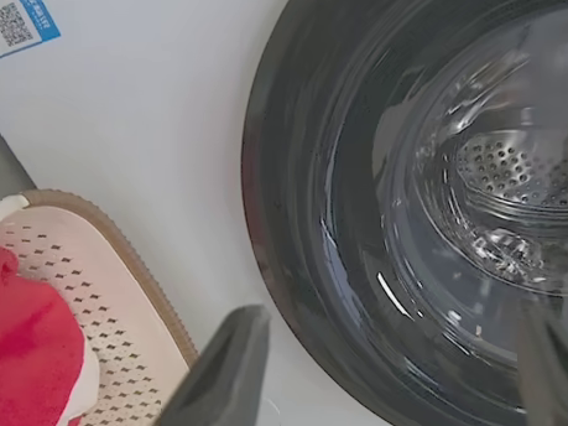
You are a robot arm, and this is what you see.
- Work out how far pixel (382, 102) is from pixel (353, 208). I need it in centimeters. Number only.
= 8.3
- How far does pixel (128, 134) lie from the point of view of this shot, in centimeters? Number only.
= 49.9
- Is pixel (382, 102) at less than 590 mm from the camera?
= Yes.
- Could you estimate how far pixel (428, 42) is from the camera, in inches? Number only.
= 14.3
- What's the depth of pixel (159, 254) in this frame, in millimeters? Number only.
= 561
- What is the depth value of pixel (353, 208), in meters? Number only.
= 0.435
